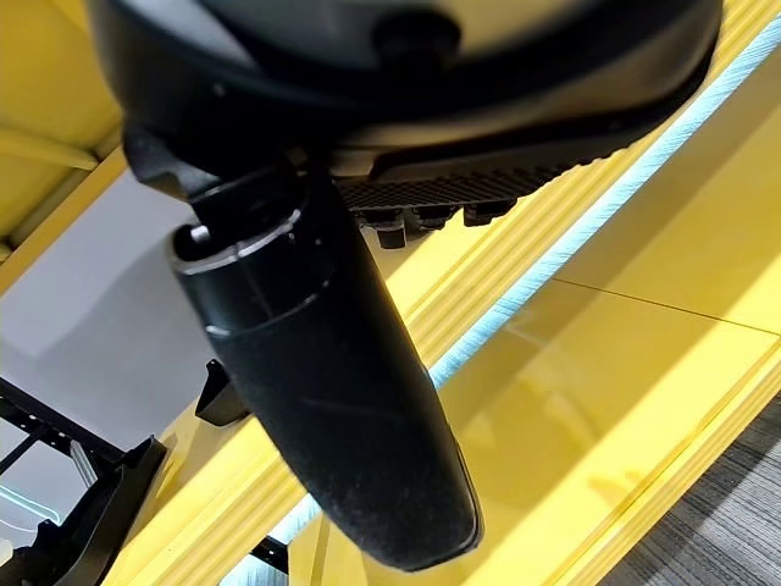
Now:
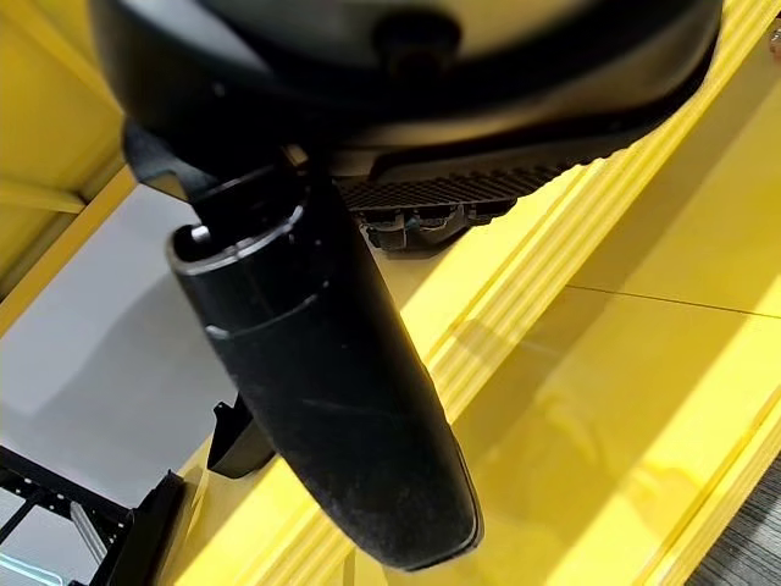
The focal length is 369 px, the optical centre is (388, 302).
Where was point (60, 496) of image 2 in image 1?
[61, 434]
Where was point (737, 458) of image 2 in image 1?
[682, 451]
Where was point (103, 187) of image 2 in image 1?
[115, 147]
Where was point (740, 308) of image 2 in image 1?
[712, 314]
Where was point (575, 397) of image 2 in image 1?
[547, 384]
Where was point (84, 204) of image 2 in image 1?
[97, 162]
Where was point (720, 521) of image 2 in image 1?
[663, 504]
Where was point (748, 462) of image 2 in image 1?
[691, 455]
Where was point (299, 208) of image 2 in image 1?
on the gripper
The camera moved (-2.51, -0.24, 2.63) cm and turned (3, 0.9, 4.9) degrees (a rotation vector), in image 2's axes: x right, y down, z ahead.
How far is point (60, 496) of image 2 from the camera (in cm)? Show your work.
In image 1: (61, 434)
Lens distortion: small
Without the rotation = (61, 434) rotated by (-3, -0.9, -4.9) degrees = (57, 487)
Shift in y = 487 - 496 = -9 px, too small to triangulate
Depth by eye ≈ 64.6 cm
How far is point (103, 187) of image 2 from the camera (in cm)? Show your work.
In image 1: (115, 147)
Lens distortion: small
Without the rotation = (115, 147) rotated by (-3, -0.9, -4.9) degrees = (100, 191)
Shift in y = 191 - 187 = 4 px, too small to triangulate
Depth by eye ≈ 53.3 cm
